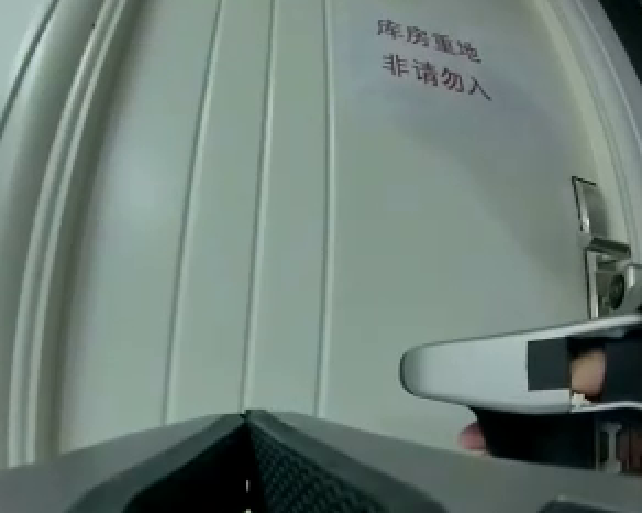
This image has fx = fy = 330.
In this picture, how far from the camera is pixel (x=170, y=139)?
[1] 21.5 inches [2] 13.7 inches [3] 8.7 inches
[2] 13.7 inches

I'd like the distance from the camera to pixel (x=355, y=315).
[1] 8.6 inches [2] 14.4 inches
[2] 14.4 inches

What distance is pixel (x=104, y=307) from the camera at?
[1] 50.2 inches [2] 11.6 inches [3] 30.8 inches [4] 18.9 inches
[2] 11.6 inches

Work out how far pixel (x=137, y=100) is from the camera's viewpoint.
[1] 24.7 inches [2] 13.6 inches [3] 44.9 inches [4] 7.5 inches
[2] 13.6 inches

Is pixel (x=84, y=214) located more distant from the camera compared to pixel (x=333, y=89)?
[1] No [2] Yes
[1] No

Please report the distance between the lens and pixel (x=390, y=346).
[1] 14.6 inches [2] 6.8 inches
[1] 14.6 inches

